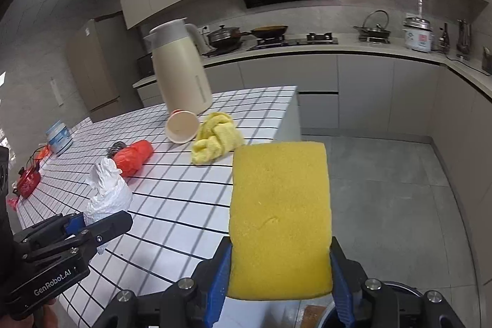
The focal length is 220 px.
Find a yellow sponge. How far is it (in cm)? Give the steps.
Pixel: (280, 230)
Edges: (229, 221), (331, 220)
Size in pixels = sqrt((331 - 229)^2 + (221 - 220)^2) = 102 px
Physical size: about 5.7 cm
Depth = focal length * physical size / size in pixels = 220 * 5.7 / 102 = 12.3 cm
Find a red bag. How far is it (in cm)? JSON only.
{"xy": [129, 160], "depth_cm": 32.3}
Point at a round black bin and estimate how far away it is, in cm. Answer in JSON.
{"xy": [323, 327], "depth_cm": 30.4}
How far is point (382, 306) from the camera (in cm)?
6.2
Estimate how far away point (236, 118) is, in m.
0.45
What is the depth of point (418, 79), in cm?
122.4
